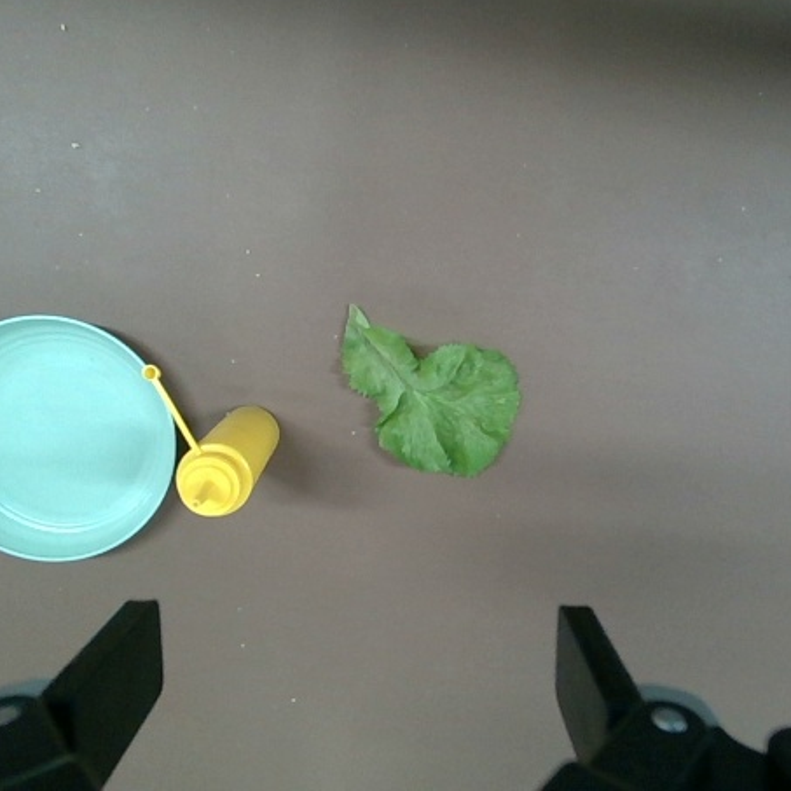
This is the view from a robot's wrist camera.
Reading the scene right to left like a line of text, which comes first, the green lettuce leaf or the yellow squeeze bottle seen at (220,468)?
The green lettuce leaf.
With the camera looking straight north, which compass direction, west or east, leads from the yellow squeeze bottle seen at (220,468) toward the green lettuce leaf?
East.
